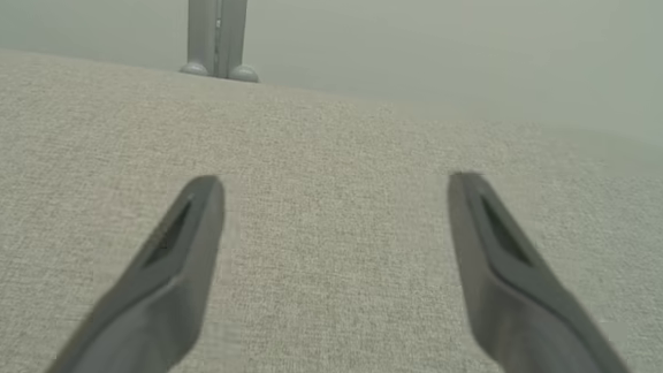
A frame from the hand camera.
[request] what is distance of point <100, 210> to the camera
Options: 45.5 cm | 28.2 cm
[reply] 28.2 cm
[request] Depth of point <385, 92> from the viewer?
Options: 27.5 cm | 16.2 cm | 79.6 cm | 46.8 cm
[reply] 79.6 cm
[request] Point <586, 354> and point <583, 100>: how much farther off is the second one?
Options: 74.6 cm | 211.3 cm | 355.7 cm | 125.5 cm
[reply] 74.6 cm
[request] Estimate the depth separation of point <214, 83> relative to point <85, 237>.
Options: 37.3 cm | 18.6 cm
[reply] 18.6 cm
